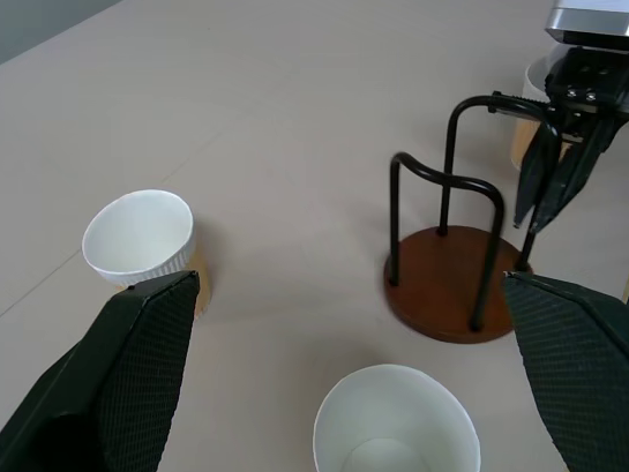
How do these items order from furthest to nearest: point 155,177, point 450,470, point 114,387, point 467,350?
point 155,177, point 467,350, point 450,470, point 114,387

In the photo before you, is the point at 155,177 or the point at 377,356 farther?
the point at 155,177

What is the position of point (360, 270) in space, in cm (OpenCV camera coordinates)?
(3.6, 2.7, 36.1)

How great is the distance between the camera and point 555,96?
10.13 inches

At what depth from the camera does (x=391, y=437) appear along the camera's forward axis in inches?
10.56

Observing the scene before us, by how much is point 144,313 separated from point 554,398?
7.4 cm

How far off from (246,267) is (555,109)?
0.797 ft

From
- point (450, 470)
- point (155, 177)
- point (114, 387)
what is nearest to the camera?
point (114, 387)

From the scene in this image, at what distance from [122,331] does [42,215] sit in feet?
1.434

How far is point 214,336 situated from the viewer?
336 mm

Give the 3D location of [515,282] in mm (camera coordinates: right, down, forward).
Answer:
(44, 10, 100)

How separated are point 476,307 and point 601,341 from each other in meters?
0.248

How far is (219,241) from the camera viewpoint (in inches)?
15.45

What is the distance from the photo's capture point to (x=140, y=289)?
0.280 ft

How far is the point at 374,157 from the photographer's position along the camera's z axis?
0.440 metres

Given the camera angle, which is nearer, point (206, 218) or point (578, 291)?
point (578, 291)

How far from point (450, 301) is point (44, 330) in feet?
1.034

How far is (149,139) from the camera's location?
489mm

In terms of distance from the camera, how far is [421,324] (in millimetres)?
317

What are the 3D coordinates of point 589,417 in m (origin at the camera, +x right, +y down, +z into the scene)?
(0.044, 0.029, 0.072)

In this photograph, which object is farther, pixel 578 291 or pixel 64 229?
pixel 64 229

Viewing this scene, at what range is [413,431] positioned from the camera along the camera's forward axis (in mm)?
253

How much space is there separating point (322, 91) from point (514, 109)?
0.280 metres
